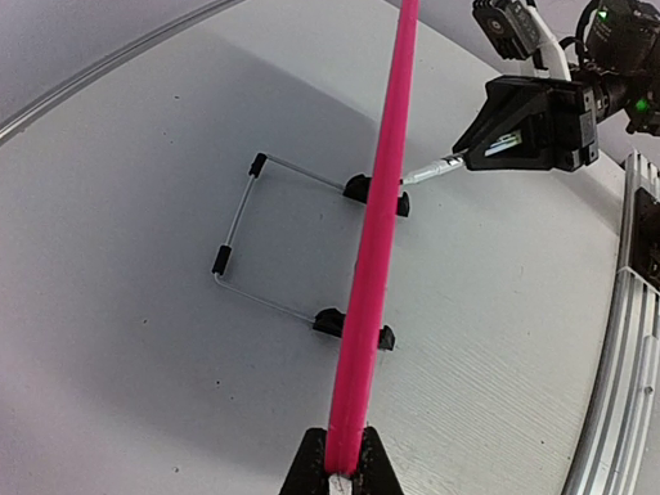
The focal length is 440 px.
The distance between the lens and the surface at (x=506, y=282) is 48cm.
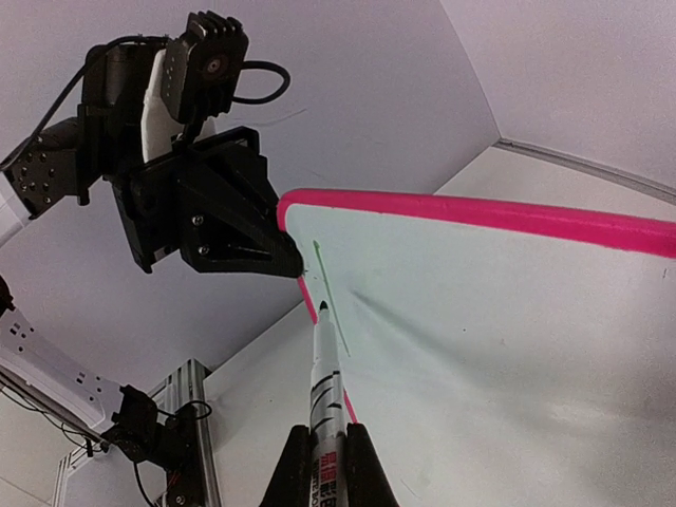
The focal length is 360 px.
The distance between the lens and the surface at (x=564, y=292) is 7cm.
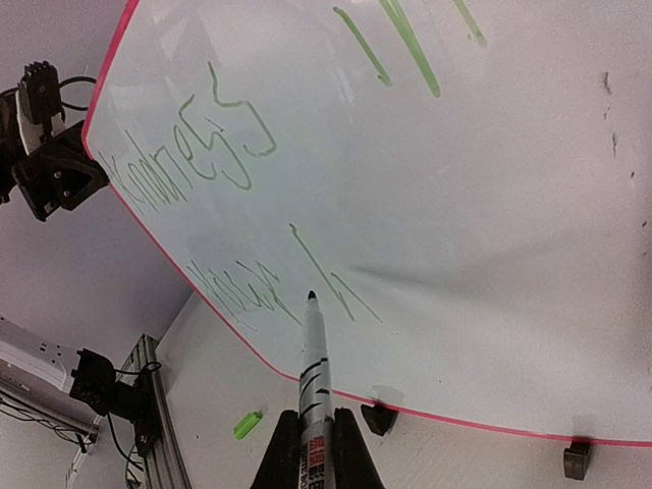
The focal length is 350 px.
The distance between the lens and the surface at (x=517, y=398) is 16cm.
